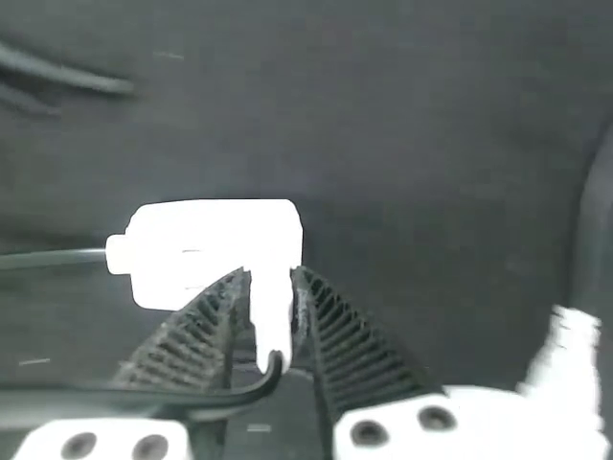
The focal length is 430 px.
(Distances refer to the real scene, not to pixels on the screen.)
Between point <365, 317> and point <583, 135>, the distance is 112 mm.
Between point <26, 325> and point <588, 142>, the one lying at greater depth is point <588, 142>.
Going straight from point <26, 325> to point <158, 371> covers 74 mm.
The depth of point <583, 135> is 156 mm.
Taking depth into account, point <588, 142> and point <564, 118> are 13 mm apart.
